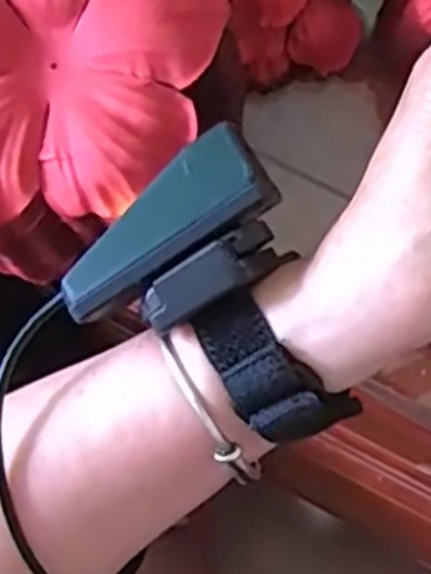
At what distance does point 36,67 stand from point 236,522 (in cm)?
64.4

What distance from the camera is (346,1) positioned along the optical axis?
414 millimetres

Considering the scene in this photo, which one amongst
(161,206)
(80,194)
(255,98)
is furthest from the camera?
(255,98)

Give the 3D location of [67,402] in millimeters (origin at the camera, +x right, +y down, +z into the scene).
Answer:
(-47, 37, 270)

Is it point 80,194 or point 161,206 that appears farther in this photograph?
point 80,194

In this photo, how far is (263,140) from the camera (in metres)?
0.427

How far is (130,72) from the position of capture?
1.041 feet

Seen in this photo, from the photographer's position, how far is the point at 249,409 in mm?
250

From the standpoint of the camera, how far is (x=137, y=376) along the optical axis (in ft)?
0.860

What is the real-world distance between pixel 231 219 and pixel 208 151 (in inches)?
0.83

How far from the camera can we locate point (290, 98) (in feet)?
1.379

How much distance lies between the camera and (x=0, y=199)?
313 mm

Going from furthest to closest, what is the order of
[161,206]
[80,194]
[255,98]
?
[255,98]
[80,194]
[161,206]

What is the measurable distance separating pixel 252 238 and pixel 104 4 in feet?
0.434

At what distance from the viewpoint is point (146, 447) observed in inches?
10.14

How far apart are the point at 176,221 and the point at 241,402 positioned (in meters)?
0.056

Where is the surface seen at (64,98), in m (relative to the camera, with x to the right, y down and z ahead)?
(-0.057, -0.071, 0.324)

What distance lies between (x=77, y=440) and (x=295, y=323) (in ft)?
0.256

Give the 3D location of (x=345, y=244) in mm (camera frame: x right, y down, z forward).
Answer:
(37, -12, 243)

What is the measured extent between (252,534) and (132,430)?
65.6 centimetres

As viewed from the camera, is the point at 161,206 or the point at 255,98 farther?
the point at 255,98

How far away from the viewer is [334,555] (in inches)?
33.85
